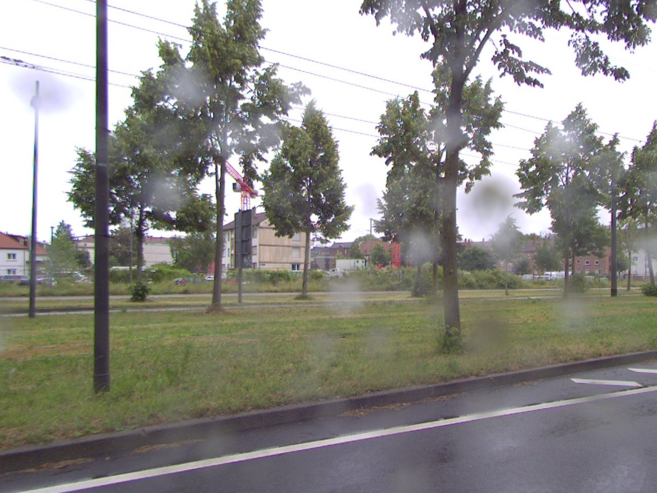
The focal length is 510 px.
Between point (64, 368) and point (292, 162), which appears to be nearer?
point (64, 368)

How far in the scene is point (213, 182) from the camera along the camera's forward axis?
1792cm

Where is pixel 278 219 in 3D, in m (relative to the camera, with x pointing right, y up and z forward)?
(-3.12, 1.61, 32.12)

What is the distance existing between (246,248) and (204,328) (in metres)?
15.0

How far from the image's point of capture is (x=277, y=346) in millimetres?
9336

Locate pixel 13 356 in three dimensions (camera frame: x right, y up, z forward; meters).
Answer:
(-5.17, -1.75, 8.60)

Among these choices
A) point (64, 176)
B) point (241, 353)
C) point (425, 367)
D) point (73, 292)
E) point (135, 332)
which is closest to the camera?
point (425, 367)

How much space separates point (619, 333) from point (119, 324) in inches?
497

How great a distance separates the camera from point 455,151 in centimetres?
817

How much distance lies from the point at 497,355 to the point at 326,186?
24.8 m

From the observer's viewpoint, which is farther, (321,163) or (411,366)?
(321,163)

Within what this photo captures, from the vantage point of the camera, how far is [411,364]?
7.25 metres

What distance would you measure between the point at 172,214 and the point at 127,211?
110 inches

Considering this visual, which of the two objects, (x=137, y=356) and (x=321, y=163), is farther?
(x=321, y=163)

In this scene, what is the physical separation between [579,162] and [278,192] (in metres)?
17.3

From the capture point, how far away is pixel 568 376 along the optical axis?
23.6ft

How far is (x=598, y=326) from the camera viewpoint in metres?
11.9

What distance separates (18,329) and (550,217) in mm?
49453

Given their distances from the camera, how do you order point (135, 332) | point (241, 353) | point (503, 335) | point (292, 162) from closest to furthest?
point (241, 353), point (503, 335), point (135, 332), point (292, 162)

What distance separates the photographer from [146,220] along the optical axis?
1121 inches

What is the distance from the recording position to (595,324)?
12.5 metres

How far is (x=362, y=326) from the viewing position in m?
12.9

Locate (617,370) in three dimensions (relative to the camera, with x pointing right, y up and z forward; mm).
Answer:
(4399, -1817, 7544)
